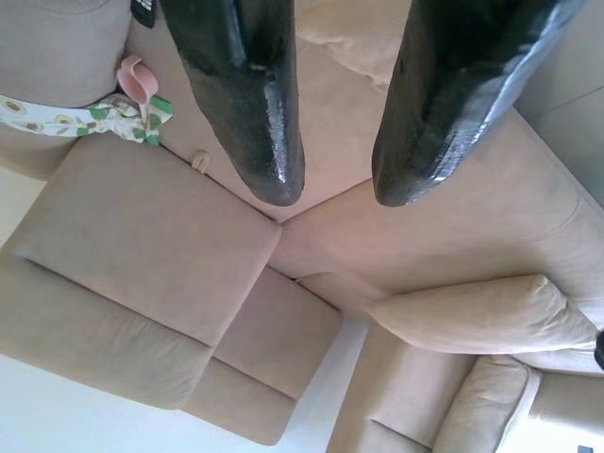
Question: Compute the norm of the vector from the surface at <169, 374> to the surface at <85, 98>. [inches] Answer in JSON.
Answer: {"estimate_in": 27.9}

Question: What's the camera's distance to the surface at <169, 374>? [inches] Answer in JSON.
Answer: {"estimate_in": 40.3}

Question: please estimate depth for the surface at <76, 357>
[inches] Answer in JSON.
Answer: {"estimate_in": 36.9}

